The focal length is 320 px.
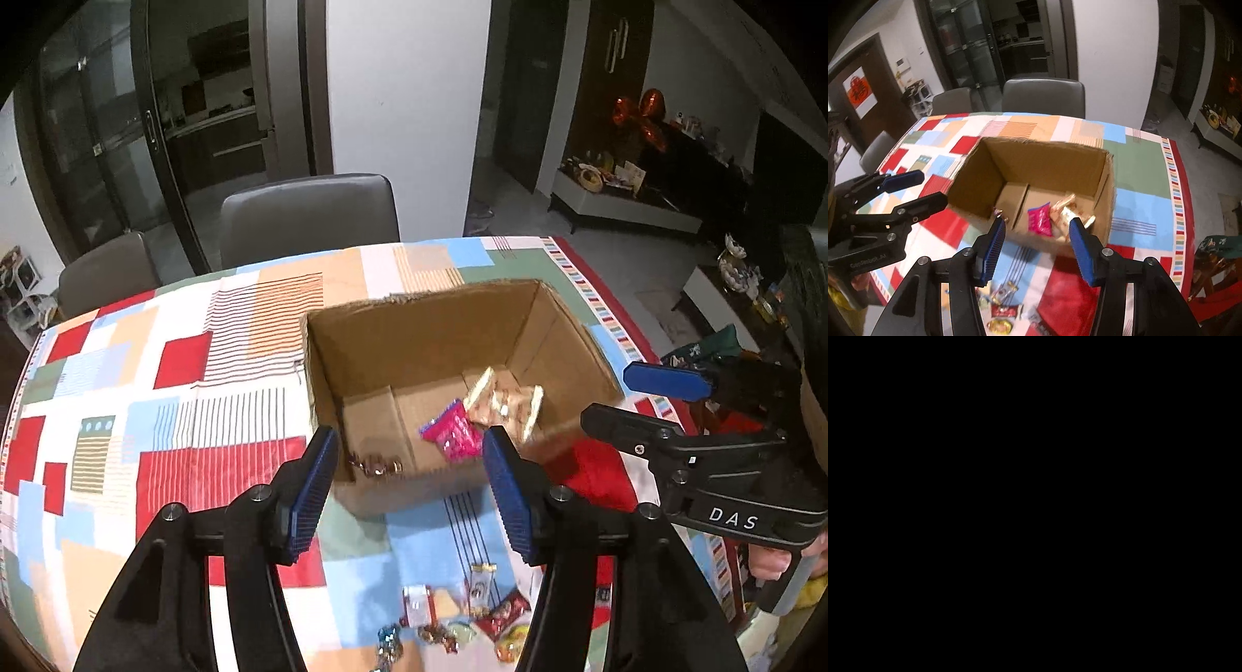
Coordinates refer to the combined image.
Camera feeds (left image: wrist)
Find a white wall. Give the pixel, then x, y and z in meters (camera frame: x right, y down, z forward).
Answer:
(410, 114), at (-0.003, -0.910, 0.974)

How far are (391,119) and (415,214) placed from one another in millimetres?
474

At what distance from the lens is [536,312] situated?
0.32 metres

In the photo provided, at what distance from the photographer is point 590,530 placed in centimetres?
6.1

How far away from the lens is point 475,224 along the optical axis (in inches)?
62.75

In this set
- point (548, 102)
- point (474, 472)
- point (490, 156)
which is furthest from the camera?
point (490, 156)

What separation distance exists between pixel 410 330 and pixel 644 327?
1.82 meters

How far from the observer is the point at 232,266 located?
0.58m

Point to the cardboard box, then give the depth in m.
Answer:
[430, 331], 0.310 m

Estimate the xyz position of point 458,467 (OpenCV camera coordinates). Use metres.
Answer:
(0.029, 0.071, 0.186)

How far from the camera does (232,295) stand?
48.7cm

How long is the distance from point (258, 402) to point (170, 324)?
10.43 inches

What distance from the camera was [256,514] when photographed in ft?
0.22

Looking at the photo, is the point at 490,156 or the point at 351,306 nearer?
the point at 351,306

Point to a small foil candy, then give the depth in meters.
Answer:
(375, 466), 0.318 meters

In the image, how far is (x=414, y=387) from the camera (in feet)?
1.25

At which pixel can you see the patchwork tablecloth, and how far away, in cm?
[171, 372], 38.5 cm

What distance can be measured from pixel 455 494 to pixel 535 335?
191 mm

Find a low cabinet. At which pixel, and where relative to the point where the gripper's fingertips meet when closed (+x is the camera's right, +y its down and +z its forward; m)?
[622,202], offset (1.617, -1.178, 1.713)

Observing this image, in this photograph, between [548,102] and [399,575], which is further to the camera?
[548,102]

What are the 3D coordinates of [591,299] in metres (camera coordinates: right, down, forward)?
(0.331, -0.095, 0.511)

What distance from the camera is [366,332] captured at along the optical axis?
0.28 metres
